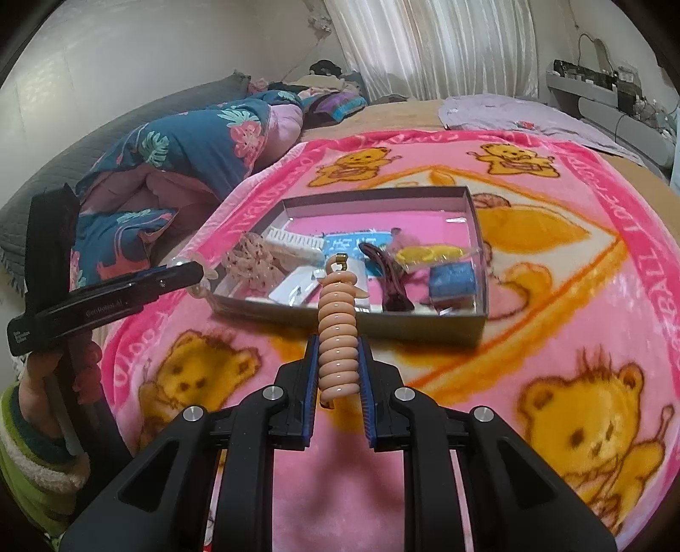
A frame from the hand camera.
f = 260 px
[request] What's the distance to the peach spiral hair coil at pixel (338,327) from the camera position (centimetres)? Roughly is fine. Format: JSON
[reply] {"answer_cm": 11}
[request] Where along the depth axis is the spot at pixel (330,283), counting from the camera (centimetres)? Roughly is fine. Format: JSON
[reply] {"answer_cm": 13}
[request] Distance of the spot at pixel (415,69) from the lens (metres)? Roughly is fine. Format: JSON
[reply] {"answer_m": 1.87}
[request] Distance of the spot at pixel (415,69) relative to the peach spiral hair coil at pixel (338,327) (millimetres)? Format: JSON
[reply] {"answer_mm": 2839}
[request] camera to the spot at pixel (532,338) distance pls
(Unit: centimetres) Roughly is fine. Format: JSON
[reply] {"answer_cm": 17}
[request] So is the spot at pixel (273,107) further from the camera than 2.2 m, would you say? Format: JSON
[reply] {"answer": false}
